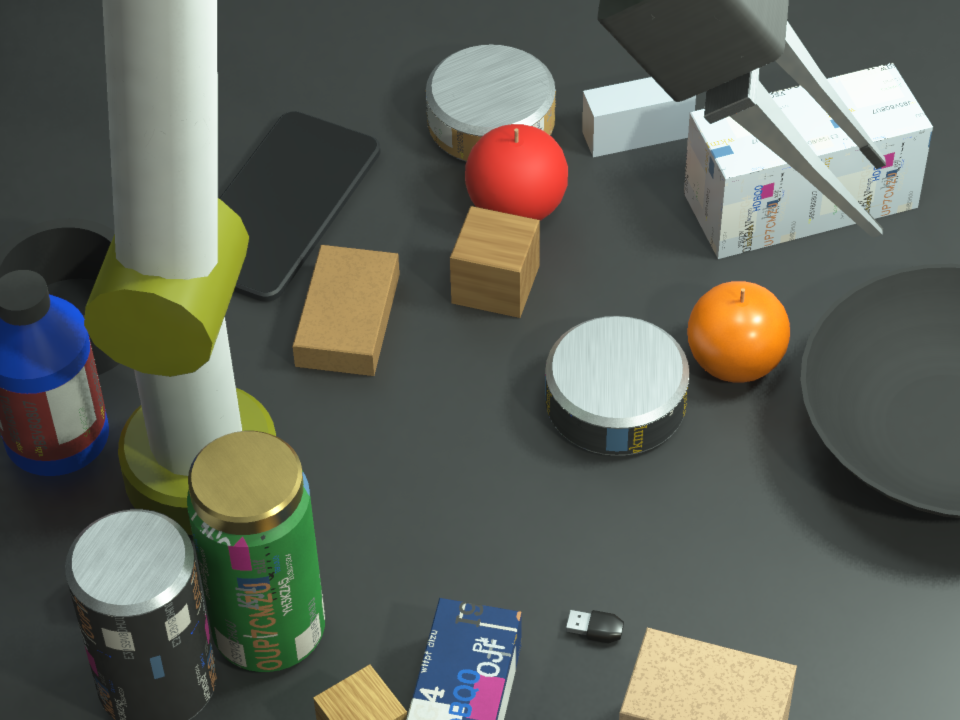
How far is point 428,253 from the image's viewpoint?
1.503m

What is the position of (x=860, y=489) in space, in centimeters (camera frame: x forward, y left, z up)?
(138.1, -22.2, -7.6)

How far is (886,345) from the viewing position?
4.695 feet

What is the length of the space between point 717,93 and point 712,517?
407 mm

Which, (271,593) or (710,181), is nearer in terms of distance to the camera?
(271,593)

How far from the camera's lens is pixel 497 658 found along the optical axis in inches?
50.01

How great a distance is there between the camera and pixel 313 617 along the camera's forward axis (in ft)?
4.233

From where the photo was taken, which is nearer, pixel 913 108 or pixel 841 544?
pixel 841 544

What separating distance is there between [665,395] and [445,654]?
0.217 meters

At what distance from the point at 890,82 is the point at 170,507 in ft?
1.722

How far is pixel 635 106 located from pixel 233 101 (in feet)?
0.899

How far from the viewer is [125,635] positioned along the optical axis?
1.207 meters

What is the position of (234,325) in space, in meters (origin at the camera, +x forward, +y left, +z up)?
(1.468, 0.152, 0.021)

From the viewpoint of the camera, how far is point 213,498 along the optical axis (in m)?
1.204

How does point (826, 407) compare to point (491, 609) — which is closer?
point (491, 609)

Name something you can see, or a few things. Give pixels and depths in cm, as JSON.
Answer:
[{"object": "can", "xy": [487, 96], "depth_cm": 154.2}, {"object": "bottle", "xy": [47, 380], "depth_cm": 133.0}]

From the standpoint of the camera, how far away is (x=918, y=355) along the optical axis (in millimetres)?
1435

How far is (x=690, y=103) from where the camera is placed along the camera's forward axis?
1539 mm
